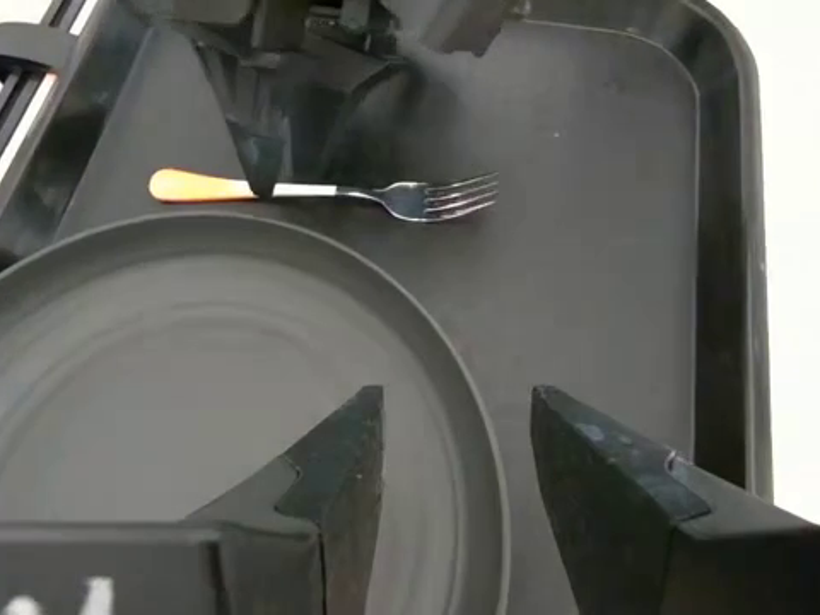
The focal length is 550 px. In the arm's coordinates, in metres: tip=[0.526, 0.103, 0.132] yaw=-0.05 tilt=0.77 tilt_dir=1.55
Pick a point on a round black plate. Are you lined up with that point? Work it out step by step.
Round black plate: at (161, 427)
Going straight down, the gripper lands at: (448, 474)
Error right in the image ~ -0.123 m
Error up in the image ~ 0.021 m
Image right, in the arm's axes = (cos(yaw), sin(yaw)) = (cos(-0.05), sin(-0.05)) = (0.999, -0.050)
Image up, in the arm's axes = (-sin(yaw), cos(yaw)) = (0.050, 0.999)
Move = error right * image right + error up * image up = -0.123 * (0.999, -0.050) + 0.021 * (0.050, 0.999) = (-0.122, 0.027) m
Target = tip + move = (0.526, 0.103) + (-0.122, 0.027) = (0.404, 0.130) m
Length of the move = sqrt((-0.122)**2 + 0.027**2) = 0.125 m
Lined up (within 0.02 m)? 0.125 >= 0.02, so no
